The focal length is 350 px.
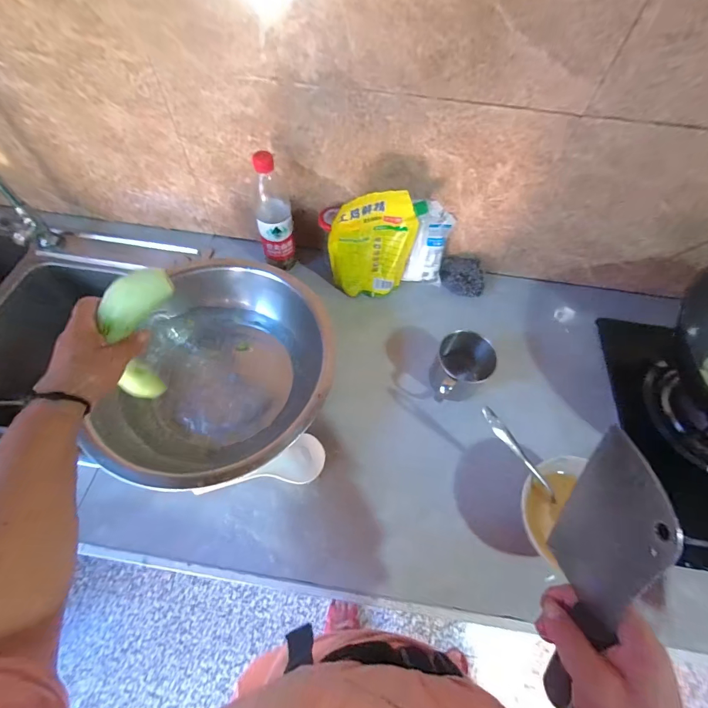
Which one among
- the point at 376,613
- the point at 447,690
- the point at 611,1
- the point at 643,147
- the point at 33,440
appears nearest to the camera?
the point at 447,690

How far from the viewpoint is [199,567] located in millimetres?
469

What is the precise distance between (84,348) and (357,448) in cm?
37.3

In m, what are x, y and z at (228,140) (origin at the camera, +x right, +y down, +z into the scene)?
(-0.205, -0.349, 0.572)

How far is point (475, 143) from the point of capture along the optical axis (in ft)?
1.702

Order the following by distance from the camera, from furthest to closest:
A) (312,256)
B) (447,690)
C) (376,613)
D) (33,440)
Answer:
(376,613)
(312,256)
(33,440)
(447,690)

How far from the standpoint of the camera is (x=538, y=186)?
1.842ft

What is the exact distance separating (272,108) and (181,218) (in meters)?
0.322

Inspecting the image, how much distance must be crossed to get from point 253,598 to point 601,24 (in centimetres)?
146.8

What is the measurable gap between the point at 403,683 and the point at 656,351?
2.164ft

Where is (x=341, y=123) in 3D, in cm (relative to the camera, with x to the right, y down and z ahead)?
(-1.9, -34.3, 52.1)

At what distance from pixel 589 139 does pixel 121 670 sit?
1679mm

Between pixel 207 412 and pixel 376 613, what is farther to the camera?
pixel 376 613

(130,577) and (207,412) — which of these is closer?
(207,412)

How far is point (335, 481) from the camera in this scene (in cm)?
52.1

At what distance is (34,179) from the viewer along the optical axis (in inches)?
27.84

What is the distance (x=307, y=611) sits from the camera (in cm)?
107.9

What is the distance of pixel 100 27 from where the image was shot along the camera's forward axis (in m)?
0.469

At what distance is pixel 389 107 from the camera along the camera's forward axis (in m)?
0.500

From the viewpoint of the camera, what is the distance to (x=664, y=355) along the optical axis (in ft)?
1.991

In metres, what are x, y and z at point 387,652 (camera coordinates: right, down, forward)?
(0.031, 0.275, 0.322)

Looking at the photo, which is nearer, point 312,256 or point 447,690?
point 447,690

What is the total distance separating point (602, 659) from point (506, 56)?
601 mm
